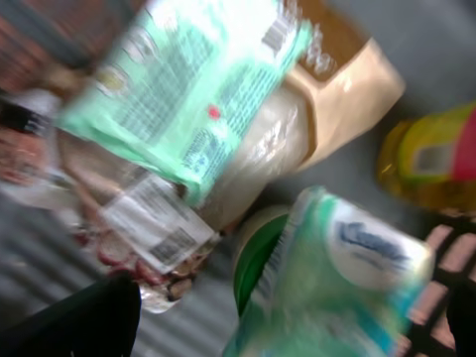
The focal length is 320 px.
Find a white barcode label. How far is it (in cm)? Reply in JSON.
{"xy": [149, 216], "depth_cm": 17.0}
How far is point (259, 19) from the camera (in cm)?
17.1
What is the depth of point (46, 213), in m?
0.192
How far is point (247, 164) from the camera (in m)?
0.186
